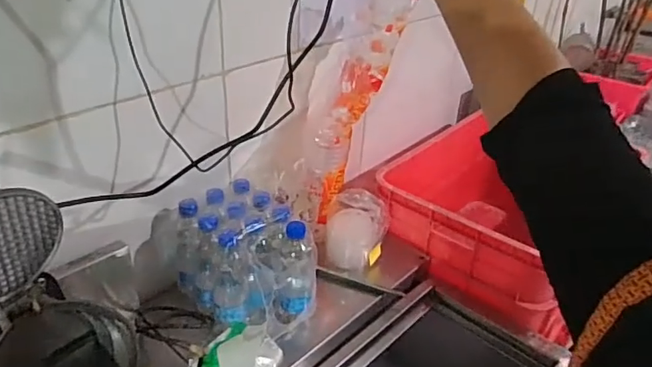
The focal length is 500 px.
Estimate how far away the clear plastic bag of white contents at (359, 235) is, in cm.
96.0
